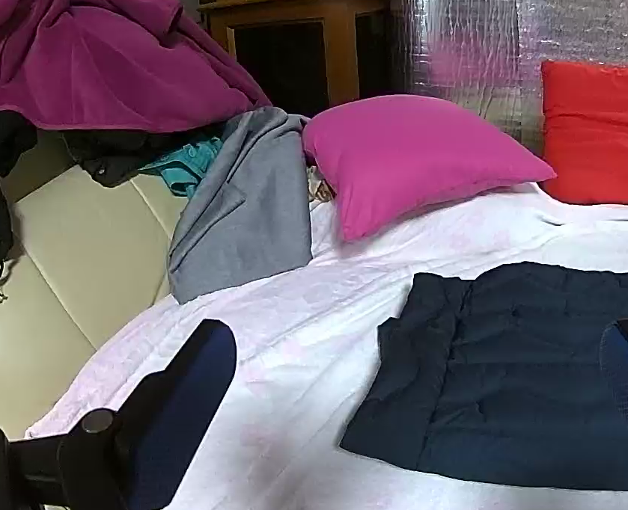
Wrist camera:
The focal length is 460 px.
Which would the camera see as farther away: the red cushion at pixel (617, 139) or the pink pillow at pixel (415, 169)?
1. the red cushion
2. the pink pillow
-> 1
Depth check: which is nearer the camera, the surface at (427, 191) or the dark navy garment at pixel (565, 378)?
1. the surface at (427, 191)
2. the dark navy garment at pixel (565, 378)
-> 2
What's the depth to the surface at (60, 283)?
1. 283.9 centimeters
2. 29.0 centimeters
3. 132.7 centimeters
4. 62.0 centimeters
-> 4
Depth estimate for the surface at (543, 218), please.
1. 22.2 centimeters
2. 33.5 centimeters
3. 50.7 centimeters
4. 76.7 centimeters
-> 4
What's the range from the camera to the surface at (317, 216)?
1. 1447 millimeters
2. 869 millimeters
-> 2
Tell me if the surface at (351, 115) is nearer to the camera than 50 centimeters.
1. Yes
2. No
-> 2
